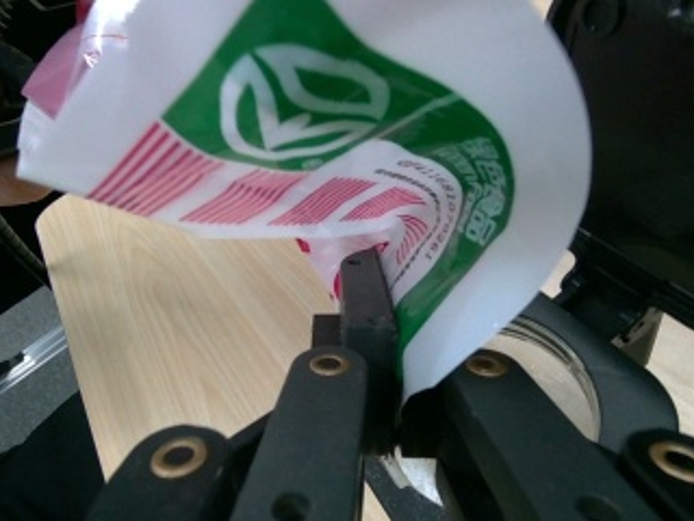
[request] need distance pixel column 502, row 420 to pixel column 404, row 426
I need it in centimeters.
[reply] ~2.3 cm
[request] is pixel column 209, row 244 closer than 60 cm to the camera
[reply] Yes
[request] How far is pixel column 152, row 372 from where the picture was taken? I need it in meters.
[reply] ~0.277 m
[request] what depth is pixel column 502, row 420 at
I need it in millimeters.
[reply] ~62 mm
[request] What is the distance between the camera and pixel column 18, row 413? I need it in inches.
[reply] ~45.7 in
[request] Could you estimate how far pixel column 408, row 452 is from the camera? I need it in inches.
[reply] ~3.2 in
